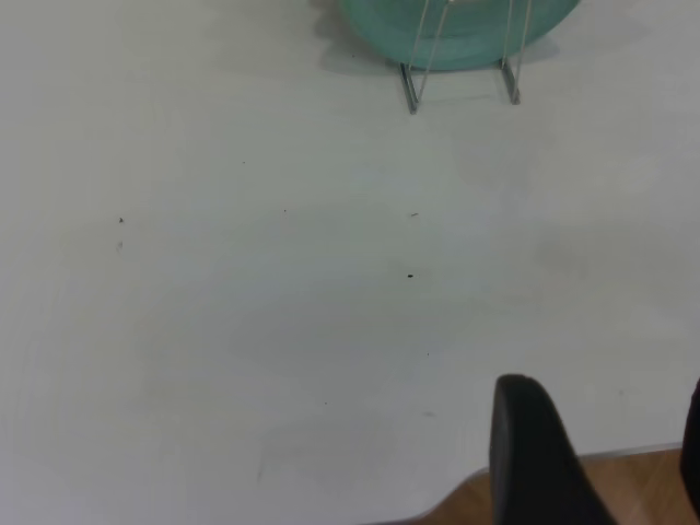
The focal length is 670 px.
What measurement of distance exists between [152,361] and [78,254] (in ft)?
0.331

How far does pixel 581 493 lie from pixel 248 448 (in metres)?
0.358

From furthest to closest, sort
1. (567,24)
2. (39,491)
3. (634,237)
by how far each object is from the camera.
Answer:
1. (567,24)
2. (634,237)
3. (39,491)

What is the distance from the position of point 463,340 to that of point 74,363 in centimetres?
25.8

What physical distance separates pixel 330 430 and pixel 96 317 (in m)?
0.177

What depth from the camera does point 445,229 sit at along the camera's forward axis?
492 mm

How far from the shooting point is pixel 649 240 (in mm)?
491

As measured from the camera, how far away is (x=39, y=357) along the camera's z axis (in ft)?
1.463

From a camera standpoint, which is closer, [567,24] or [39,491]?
[39,491]

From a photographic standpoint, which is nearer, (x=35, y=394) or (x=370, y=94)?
(x=35, y=394)

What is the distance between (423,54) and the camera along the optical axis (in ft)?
1.763

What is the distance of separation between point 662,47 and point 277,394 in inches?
16.98

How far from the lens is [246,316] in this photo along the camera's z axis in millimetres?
461

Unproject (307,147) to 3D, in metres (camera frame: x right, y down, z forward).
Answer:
(-0.039, -0.096, 0.523)

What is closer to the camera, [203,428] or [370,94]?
[203,428]

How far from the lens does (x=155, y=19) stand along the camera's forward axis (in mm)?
576

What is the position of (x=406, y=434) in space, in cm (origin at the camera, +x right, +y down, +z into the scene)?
(3.1, 10.5, 42.7)

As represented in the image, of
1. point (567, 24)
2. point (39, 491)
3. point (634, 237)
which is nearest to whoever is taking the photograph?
point (39, 491)

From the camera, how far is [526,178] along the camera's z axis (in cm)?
51.3

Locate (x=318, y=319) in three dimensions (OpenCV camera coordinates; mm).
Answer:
(-27, 34, 460)

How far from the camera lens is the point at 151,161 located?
20.25 inches

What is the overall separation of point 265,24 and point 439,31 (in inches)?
6.14

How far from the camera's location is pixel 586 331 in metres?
0.459
